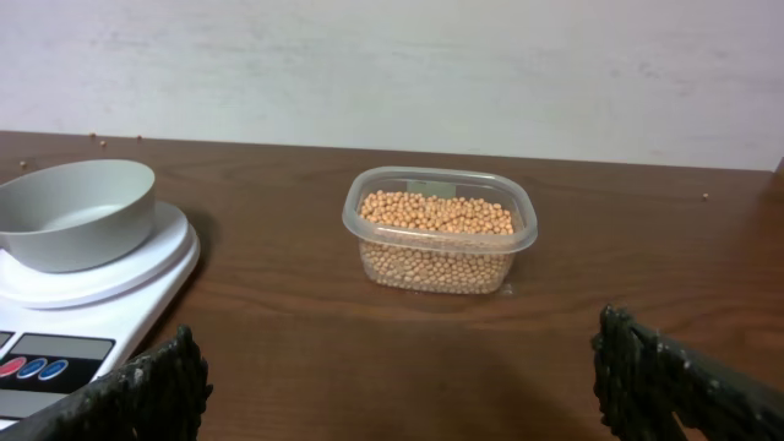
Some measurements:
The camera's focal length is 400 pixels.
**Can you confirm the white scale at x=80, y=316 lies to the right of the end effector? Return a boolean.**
false

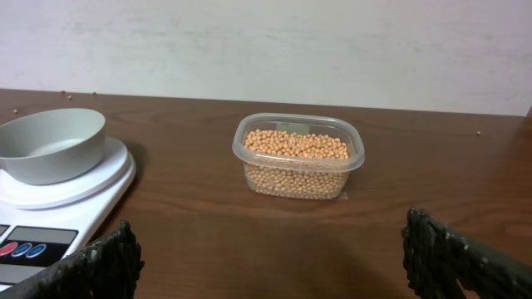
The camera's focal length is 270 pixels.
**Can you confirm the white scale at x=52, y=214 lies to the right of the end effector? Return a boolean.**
false

